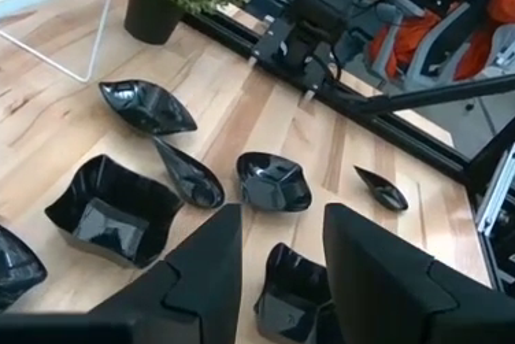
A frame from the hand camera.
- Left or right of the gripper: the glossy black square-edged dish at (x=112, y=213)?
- left
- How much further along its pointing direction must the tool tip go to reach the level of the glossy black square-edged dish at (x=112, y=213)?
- 23.9 cm
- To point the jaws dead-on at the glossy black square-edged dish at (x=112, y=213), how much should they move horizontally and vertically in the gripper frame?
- 12.3 cm left and 12.4 cm down
